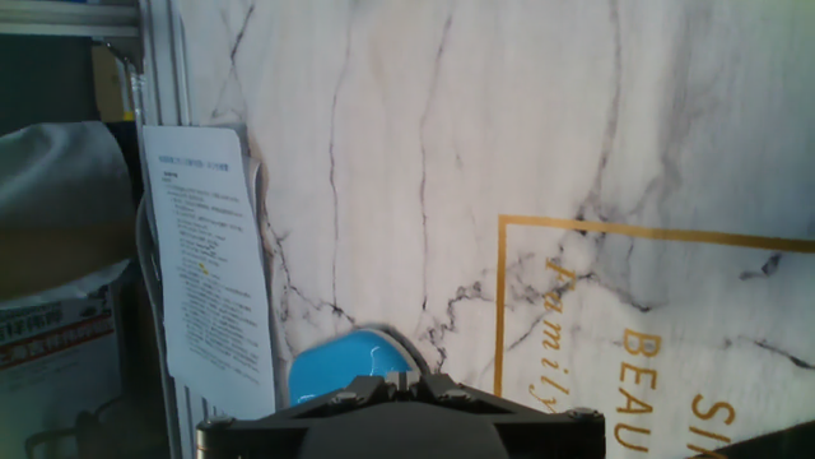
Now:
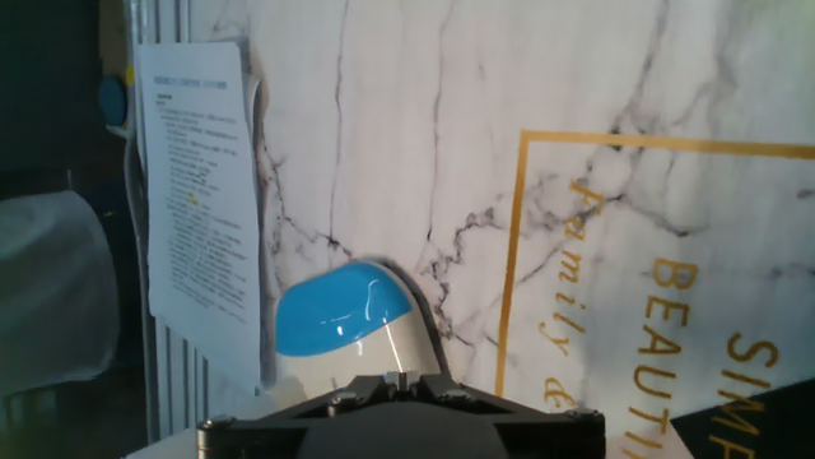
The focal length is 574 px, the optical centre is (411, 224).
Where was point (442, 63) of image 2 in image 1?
[424, 153]
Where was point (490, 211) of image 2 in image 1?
[478, 284]
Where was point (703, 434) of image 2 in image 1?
out of view
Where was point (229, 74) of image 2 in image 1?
[230, 157]
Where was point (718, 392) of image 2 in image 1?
[687, 446]
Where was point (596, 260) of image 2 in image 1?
[574, 330]
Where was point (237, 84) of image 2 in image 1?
[238, 167]
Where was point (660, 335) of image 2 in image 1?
[633, 397]
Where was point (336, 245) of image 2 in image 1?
[340, 312]
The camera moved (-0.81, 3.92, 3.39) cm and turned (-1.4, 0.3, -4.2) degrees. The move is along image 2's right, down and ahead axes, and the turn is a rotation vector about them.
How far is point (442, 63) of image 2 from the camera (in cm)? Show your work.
Same point in image 1: (424, 153)
Lens distortion: small
With the camera's turn undone = (424, 153) rotated by (1.4, -0.3, 4.2) degrees = (427, 140)
Shift in y = 140 - 63 = 77 px
Pixels from centre = 140 - 224 = -84 px
Depth = (focal length * move down - pixels from centre * move ahead) / shift = (574 * 3.92 - (-84) * 3.39) / 77 = (2250.08 - (-284.76)) / 77 = 2534.84 / 77 = 32.9 cm
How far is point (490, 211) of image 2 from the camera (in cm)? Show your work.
Same point in image 1: (478, 284)
Lens distortion: small
With the camera's turn undone = (478, 284) rotated by (1.4, -0.3, 4.2) degrees = (471, 274)
Shift in y = 274 - 211 = 63 px
Pixels from centre = 274 - 224 = 50 px
Depth = (focal length * move down - pixels from centre * move ahead) / shift = (574 * 3.92 - 50 * 3.39) / 63 = (2250.08 - 169.5) / 63 = 2080.58 / 63 = 33.0 cm
